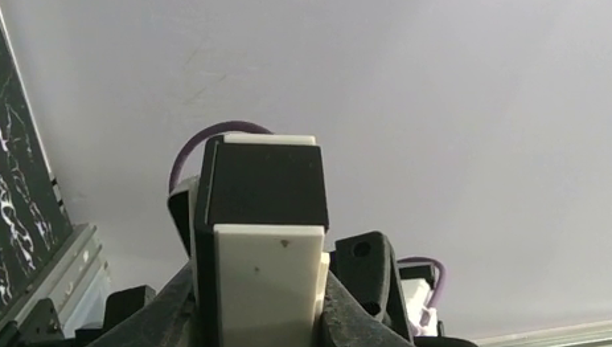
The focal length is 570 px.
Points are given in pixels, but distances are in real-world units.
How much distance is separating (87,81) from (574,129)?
630mm

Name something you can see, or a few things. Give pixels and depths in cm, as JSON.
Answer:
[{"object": "remote control", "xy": [270, 264], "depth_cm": 9.8}]

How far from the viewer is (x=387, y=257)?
0.23 m

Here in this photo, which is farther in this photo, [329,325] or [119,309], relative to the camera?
[119,309]

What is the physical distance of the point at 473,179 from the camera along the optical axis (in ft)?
2.58

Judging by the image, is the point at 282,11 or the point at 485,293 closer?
the point at 282,11

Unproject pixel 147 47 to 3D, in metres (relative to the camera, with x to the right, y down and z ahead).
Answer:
(-0.198, -0.157, 0.707)

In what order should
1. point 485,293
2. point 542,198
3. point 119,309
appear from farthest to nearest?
point 485,293 > point 542,198 > point 119,309

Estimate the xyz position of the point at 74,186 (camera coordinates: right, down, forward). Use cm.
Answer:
(-31.9, 1.7, 76.6)

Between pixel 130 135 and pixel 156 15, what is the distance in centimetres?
15.9

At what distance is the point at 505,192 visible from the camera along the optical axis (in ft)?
2.61

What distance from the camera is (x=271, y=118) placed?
745 mm

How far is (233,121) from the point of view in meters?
0.74

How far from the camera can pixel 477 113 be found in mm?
753

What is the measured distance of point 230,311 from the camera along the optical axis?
104 mm

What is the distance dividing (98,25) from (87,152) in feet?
0.55

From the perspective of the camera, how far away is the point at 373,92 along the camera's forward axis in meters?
0.74

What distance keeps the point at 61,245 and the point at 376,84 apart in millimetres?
449
